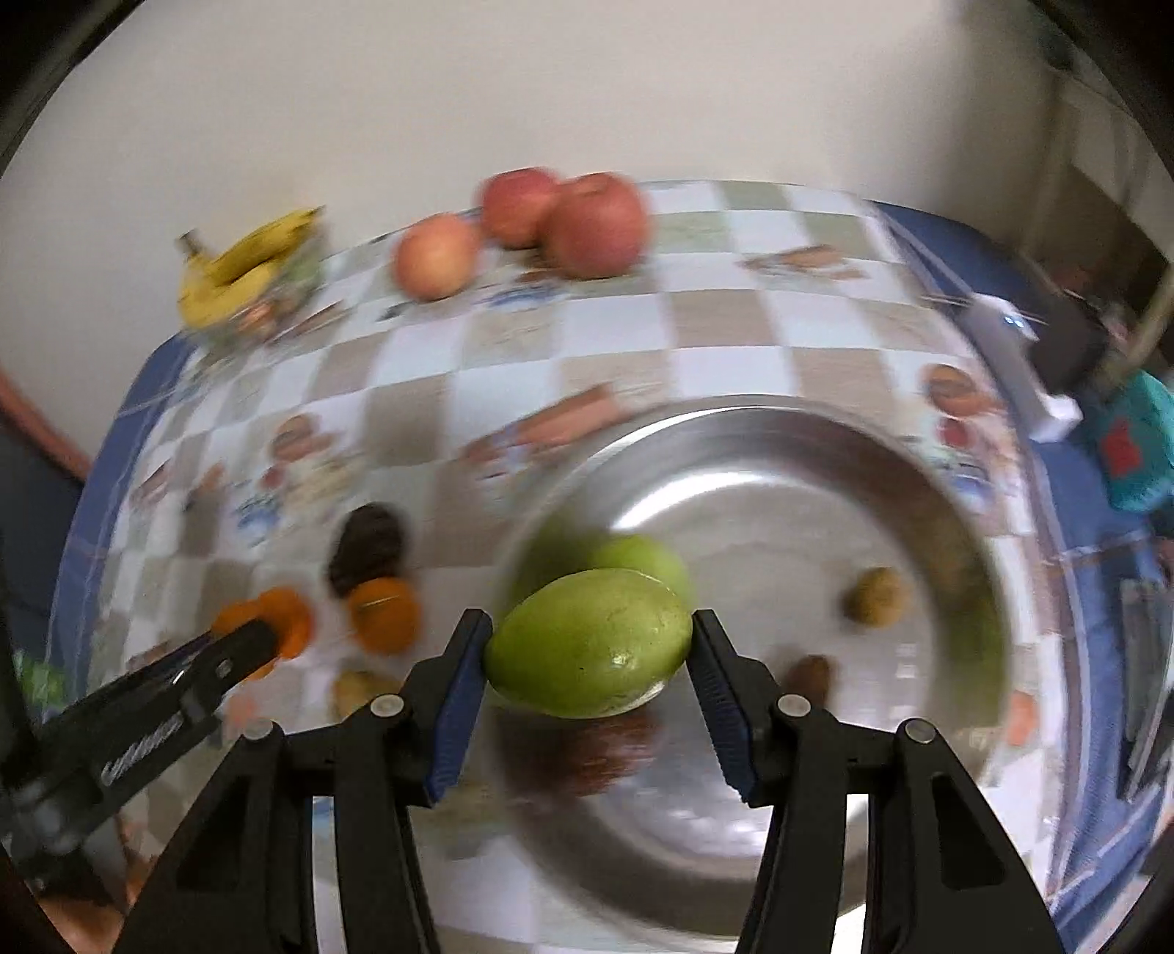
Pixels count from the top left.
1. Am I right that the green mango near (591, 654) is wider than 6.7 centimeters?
nope
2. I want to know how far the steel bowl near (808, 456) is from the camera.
20 centimeters
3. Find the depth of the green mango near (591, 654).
10 centimeters
